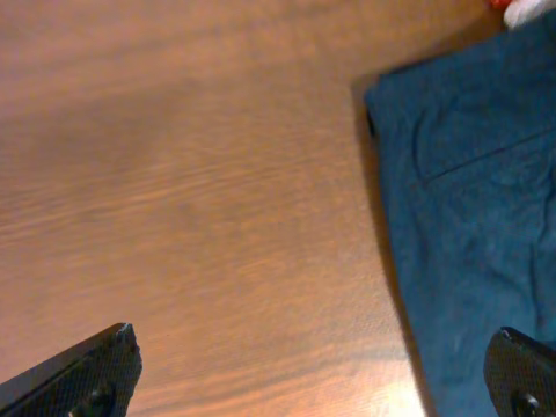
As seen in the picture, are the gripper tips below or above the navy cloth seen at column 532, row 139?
below

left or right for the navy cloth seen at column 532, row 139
right

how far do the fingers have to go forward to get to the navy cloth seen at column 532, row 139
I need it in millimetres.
232

